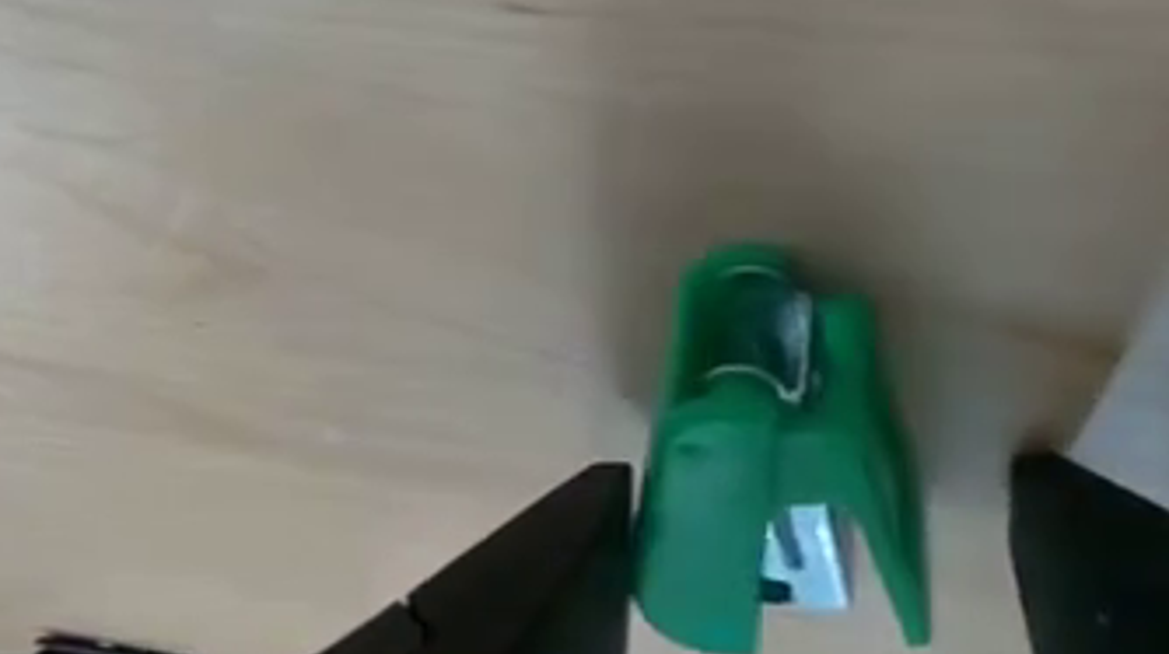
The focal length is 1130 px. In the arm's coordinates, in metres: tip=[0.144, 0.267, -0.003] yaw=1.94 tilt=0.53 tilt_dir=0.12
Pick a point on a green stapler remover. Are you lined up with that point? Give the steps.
Green stapler remover: at (778, 505)
Spot straight below the gripper: (821, 498)
Error right in the picture ≈ -0.003 m
Error up in the picture ≈ 0.017 m
Picture right, in the arm's axes = (cos(yaw), sin(yaw)) = (cos(1.94), sin(1.94)) = (-0.361, 0.933)
Picture up, in the arm's axes = (-sin(yaw), cos(yaw)) = (-0.933, -0.361)
Move = error right · picture right + error up · picture up = -0.003 · (-0.361, 0.933) + 0.017 · (-0.933, -0.361) = (-0.015, -0.009) m
New position = tip + move = (0.144, 0.267) + (-0.015, -0.009) = (0.129, 0.258) m
Length of the move = √((-0.015)² + (-0.009)²) = 0.017 m
Lined up (within 0.02 m)? 0.017 < 0.02, so yes
